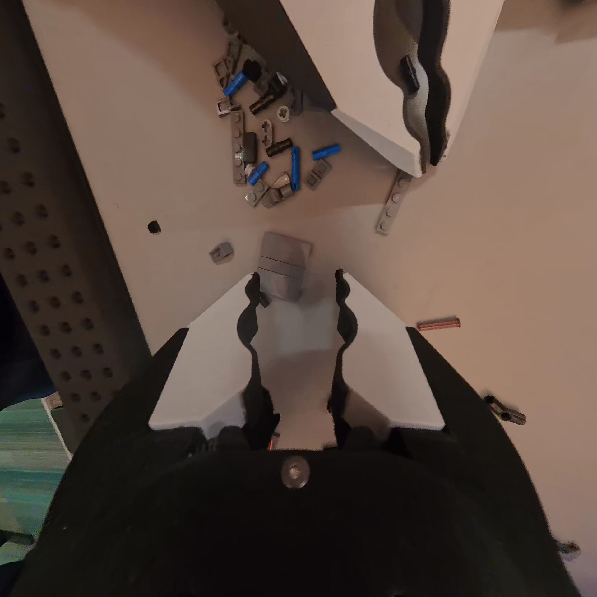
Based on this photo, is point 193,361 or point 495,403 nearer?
point 193,361

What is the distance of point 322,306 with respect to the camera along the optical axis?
17.4 centimetres

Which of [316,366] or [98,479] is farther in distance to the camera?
[316,366]

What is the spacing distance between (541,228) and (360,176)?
0.102 metres

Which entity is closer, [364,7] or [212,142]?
[364,7]

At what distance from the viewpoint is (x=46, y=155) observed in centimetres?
17.2

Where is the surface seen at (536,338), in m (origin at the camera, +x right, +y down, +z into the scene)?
(0.143, 0.024, 0.150)

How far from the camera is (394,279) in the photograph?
0.523 feet

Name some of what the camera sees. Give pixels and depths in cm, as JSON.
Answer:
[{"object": "pale table", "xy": [484, 258], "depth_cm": 14.5}]

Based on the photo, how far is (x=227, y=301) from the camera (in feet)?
0.348

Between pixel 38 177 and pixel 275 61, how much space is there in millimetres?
196

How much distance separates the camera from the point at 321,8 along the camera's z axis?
0.241 ft

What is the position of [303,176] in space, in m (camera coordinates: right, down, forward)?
(0.003, -0.076, 0.155)

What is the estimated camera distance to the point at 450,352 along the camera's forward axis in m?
0.163

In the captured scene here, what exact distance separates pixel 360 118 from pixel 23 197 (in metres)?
0.235

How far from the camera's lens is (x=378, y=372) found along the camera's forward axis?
0.075 metres

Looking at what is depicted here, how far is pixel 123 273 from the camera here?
203mm

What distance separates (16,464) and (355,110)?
8.713 ft
